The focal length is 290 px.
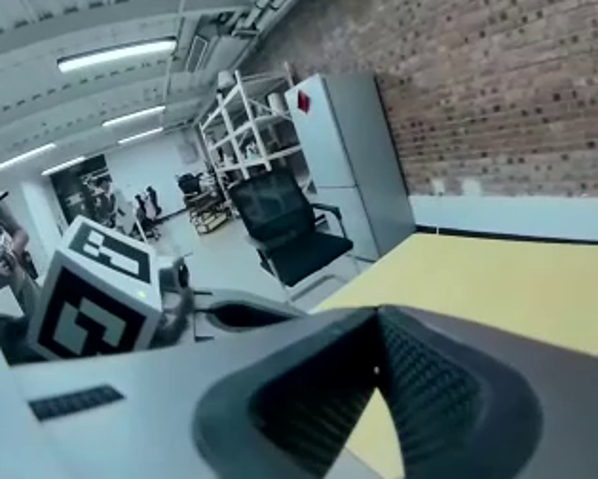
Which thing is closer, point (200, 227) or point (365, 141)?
point (365, 141)

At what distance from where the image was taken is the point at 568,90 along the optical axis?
2.932ft

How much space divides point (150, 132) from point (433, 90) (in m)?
5.021

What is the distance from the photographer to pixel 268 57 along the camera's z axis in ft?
10.452

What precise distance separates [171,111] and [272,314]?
569.4cm

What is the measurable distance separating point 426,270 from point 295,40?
9.463ft

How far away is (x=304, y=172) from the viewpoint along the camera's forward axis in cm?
360.7

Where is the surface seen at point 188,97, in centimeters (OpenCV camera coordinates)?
(-201.4, -230.8, 463.7)

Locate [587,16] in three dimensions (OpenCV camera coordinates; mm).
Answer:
(1292, -975, 615)

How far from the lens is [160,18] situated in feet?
7.119

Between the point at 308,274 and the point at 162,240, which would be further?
the point at 162,240

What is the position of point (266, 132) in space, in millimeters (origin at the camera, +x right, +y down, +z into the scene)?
(-489, -1442, 3849)

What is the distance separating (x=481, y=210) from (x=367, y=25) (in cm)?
167.1

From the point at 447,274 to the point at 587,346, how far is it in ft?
1.191

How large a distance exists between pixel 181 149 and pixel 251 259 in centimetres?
322.1

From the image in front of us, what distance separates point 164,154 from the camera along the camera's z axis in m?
5.290

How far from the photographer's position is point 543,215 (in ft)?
4.514

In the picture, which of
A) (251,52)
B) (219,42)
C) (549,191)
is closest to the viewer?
(549,191)

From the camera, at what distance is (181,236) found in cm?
557.3

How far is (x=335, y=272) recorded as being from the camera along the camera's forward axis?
244.6 cm

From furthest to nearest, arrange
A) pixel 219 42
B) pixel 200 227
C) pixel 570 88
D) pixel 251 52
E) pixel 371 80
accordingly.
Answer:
1. pixel 200 227
2. pixel 251 52
3. pixel 219 42
4. pixel 371 80
5. pixel 570 88

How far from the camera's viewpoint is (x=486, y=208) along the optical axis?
1.718m

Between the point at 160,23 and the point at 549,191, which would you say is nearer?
the point at 549,191
